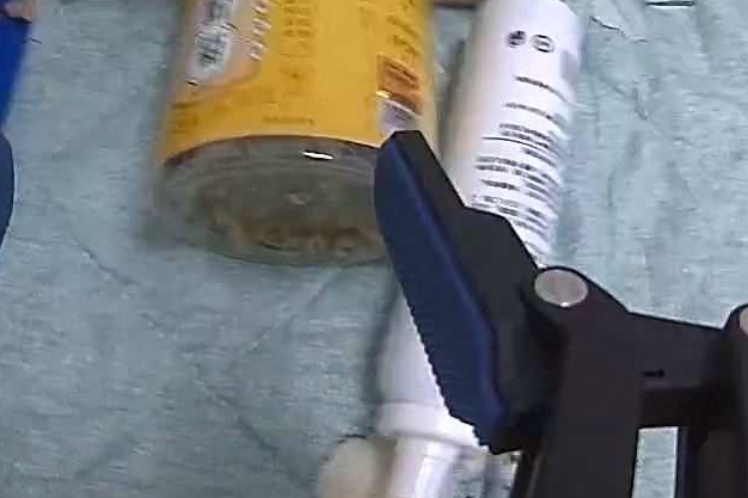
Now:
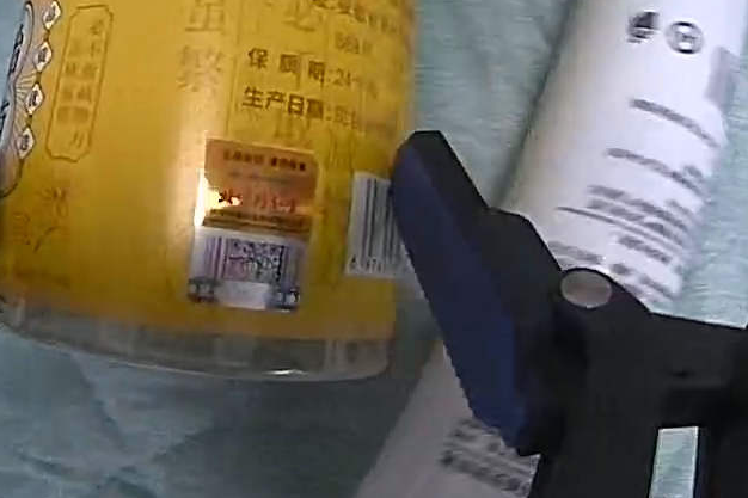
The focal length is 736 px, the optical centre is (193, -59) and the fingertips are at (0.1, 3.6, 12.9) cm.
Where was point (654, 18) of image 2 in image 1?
[522, 34]
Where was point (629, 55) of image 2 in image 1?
[508, 55]
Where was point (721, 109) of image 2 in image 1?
[570, 88]
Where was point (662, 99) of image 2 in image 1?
[534, 76]
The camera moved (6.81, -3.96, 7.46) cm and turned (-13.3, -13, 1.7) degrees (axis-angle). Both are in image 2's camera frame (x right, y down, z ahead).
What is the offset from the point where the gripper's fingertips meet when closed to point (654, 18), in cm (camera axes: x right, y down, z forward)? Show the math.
In image 1: (522, 34)
Lens distortion: large, but it has little effect on this depth
Without the rotation = (522, 34) rotated by (13.3, 13, -1.7) degrees = (750, -151)
Disparity in y = -151 - 18 = -169 px
Pixels from centre = -151 - (-59) = -92 px
Depth = (focal length * move down - pixels from centre * move ahead) / disparity = (736 * (-3.96) - (-92) * 7.46) / (-169) = (-2914.56 - (-686.32)) / (-169) = -2228.24 / (-169) = 13.2 cm
Right of the camera ≈ 9.7 cm
Down from the camera ≈ 1.6 cm
From the fingertips = (right, down, depth) - fingertips = (9.7, 1.6, 13.2) - (0.1, 3.6, 12.9) = (9.6, -2.0, 0.3) cm
Between the fingers? no
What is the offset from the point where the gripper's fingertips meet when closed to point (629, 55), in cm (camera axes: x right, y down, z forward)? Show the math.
In image 1: (508, 55)
Lens distortion: large, but it has little effect on this depth
Without the rotation = (508, 55) rotated by (13.3, 13, -1.7) degrees = (729, -127)
Disparity in y = -127 - 55 = -182 px
Pixels from centre = -127 - (-59) = -68 px
Depth = (focal length * move down - pixels from centre * move ahead) / disparity = (736 * (-3.96) - (-68) * 7.46) / (-182) = (-2914.56 - (-507.28)) / (-182) = -2407.28 / (-182) = 13.2 cm
Right of the camera ≈ 9.0 cm
Down from the camera ≈ 2.4 cm
From the fingertips = (right, down, depth) - fingertips = (9.0, 2.4, 13.2) - (0.1, 3.6, 12.9) = (8.9, -1.2, 0.3) cm
Between the fingers? no
